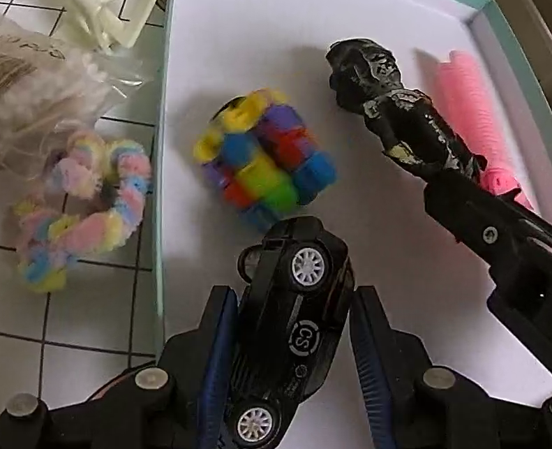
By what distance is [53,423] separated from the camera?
0.230ft

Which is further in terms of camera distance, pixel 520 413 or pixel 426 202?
pixel 426 202

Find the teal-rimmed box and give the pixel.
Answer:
(169, 101)

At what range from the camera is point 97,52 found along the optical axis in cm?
13.9

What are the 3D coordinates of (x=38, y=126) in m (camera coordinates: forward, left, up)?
(0.115, 0.073, 0.029)

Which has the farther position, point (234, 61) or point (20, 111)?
point (234, 61)

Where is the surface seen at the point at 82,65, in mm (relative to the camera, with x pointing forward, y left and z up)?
(131, 68, 54)

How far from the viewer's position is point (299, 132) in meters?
0.139

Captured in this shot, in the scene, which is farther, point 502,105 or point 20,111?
point 502,105

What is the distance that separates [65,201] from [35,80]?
0.039m

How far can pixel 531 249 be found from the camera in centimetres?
7.7

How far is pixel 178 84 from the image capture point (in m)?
0.170

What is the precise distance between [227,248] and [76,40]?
0.110 meters

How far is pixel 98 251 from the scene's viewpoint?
112 mm

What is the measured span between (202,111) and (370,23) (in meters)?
0.130

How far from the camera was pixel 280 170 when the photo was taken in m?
0.138

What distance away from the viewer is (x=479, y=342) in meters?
0.176
